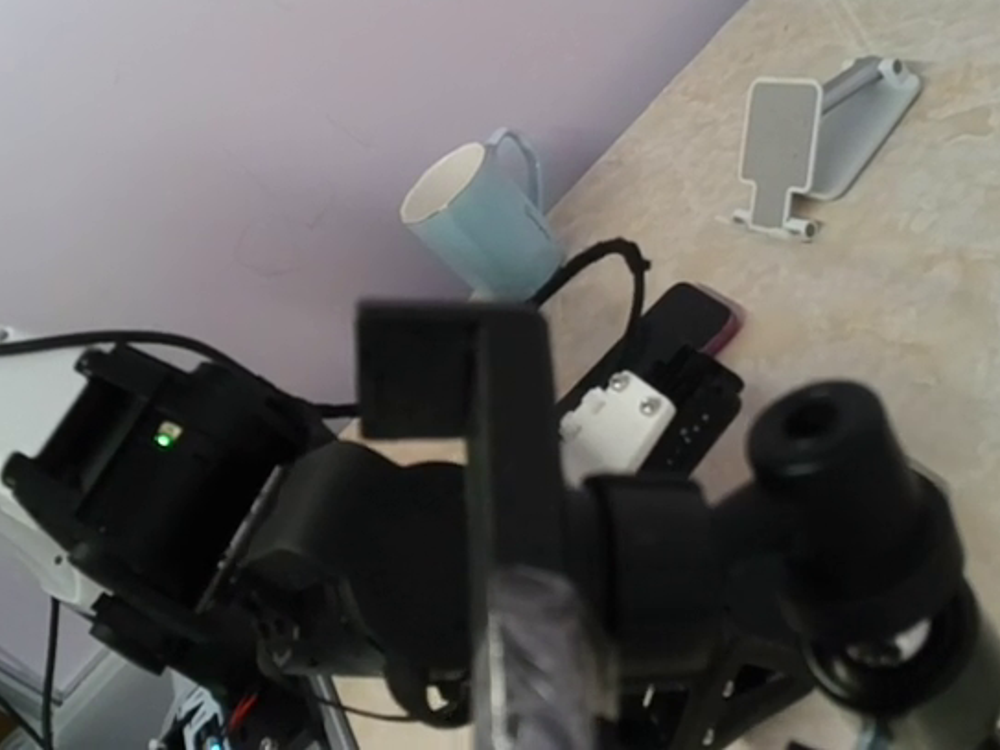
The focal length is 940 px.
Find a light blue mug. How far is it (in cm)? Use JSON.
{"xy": [487, 229], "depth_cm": 67.0}
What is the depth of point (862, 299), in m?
0.48
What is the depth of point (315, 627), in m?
0.27
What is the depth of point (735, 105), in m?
0.70
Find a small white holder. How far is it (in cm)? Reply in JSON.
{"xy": [814, 133], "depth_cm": 52.6}
